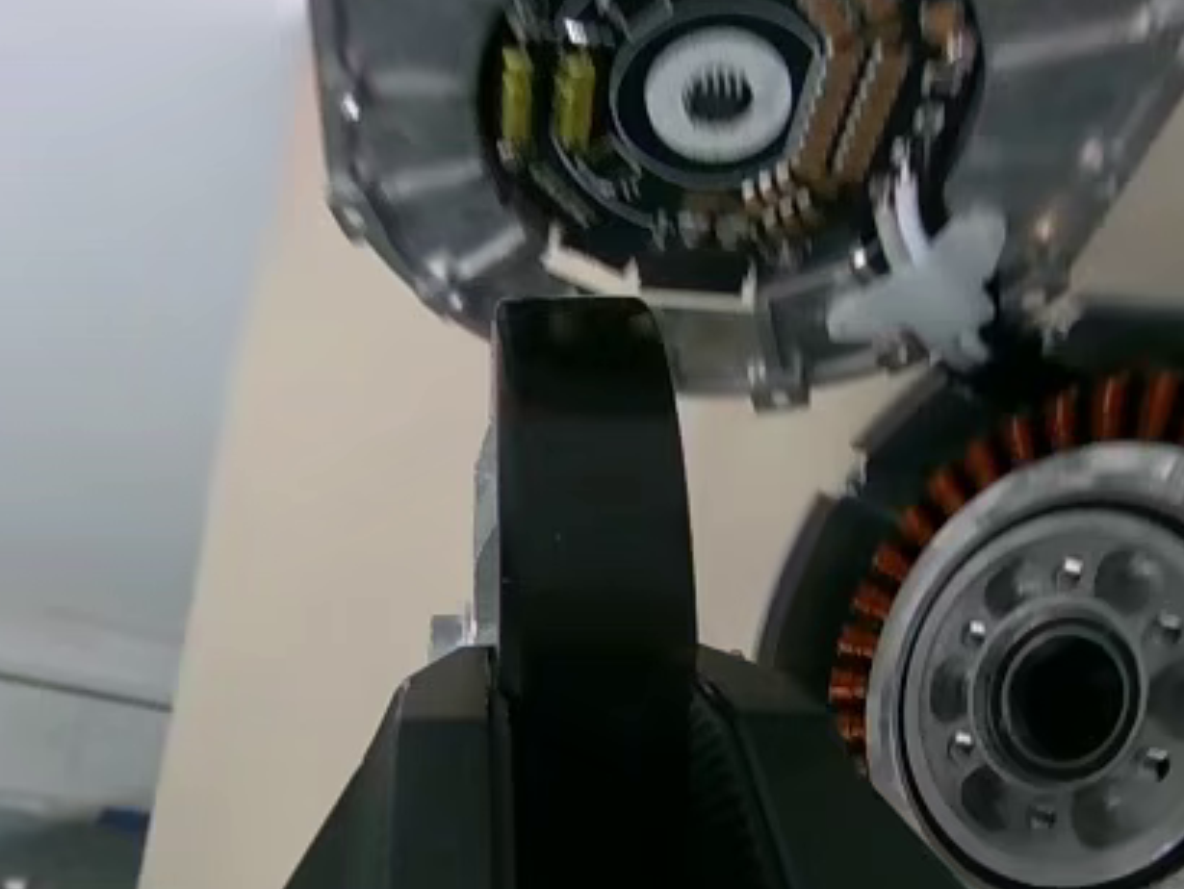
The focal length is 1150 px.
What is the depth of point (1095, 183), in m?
0.12
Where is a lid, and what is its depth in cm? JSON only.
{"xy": [786, 105], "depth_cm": 12.4}
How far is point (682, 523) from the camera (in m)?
0.09
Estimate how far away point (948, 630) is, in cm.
14.4
